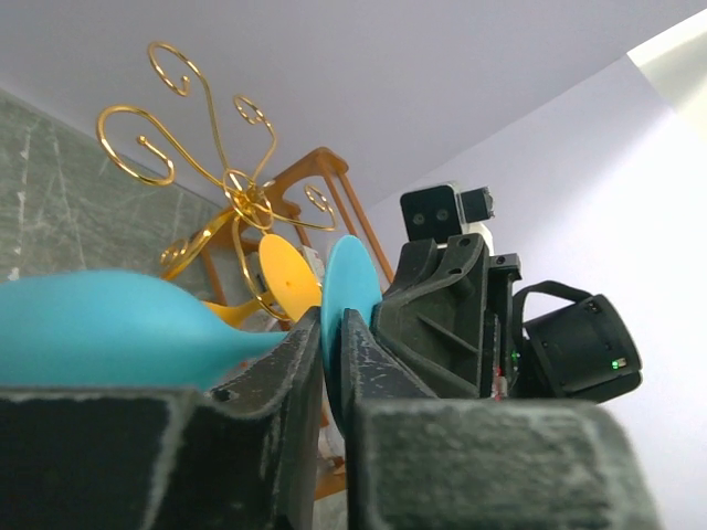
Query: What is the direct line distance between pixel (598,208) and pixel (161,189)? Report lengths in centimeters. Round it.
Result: roughly 83 centimeters
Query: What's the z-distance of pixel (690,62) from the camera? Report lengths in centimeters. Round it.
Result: roughly 86 centimeters
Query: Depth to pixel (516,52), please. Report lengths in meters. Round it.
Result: roughly 0.81 meters
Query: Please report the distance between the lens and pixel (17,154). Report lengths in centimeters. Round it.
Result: roughly 56 centimeters
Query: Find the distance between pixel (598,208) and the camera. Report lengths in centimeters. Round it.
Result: roughly 84 centimeters
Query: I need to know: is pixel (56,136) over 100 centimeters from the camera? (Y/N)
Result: N
